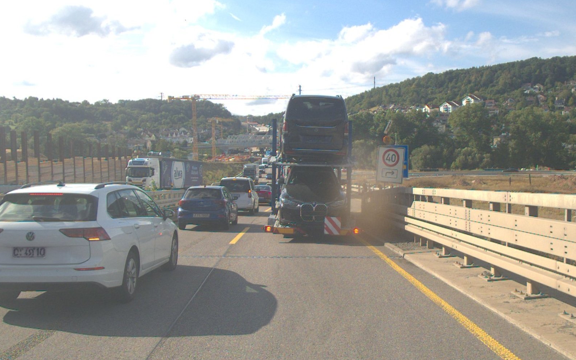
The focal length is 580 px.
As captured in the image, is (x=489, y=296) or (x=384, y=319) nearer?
(x=384, y=319)

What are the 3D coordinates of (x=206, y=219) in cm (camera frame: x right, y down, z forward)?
(-266, 123, 1907)

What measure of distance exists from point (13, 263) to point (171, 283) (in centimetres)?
279

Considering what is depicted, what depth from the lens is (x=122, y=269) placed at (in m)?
6.95

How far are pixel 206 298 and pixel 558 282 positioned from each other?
432 centimetres

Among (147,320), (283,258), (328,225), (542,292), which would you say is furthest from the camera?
(328,225)

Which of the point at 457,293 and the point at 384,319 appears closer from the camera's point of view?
the point at 384,319

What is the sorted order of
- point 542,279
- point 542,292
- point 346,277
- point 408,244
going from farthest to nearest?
1. point 408,244
2. point 346,277
3. point 542,292
4. point 542,279

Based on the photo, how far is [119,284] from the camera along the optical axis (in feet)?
22.6

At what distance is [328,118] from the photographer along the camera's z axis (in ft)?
50.4

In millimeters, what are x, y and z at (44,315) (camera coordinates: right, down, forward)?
(-2660, 1410, 6427)

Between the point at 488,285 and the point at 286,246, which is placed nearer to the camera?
the point at 488,285

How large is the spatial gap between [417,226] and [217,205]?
7.83 meters

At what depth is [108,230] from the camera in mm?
6797

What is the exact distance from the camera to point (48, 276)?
6314 millimetres

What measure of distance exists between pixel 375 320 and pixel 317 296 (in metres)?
1.60

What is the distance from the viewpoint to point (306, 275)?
9.65 meters

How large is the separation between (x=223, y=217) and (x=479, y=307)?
41.5ft

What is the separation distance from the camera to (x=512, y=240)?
7764mm

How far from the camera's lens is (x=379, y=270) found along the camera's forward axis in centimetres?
1033

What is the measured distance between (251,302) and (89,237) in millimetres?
2172

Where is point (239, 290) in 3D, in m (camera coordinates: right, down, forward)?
(-0.68, 1.49, 8.26)

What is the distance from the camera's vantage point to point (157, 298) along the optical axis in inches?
303
